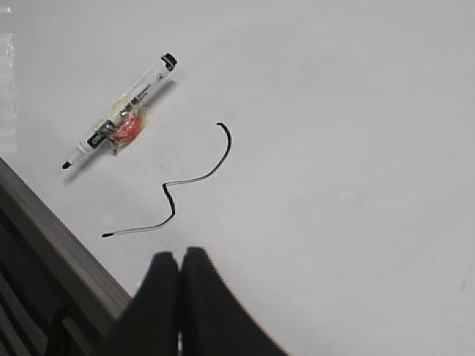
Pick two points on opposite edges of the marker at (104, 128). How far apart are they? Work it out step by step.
Actual size ~ 13.5 cm
Edges: (67, 168), (173, 57)
Size in the image = sqrt((173 - 67)**2 + (168 - 57)**2) = 153 px
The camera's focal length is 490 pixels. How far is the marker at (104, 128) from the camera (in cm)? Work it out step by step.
Distance from the camera = focal length * actual size / size in the image = 490 * 13.5 / 153 = 43.2 cm
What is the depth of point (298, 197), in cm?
33.2
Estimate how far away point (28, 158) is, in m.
0.490
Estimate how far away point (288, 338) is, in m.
0.285
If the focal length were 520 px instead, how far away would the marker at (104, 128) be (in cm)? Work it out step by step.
Distance from the camera = focal length * actual size / size in the image = 520 * 13.5 / 153 = 45.9 cm
